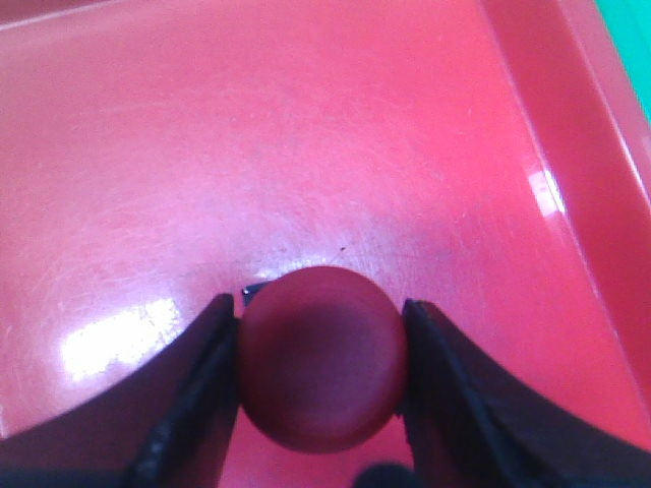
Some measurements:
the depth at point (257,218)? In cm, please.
18 centimeters.
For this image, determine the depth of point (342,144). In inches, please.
8 inches.
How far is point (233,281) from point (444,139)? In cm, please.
10 centimeters.
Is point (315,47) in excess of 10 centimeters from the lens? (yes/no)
Yes.
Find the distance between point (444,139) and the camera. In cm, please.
20 centimeters.
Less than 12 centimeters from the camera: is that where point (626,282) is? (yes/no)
No.
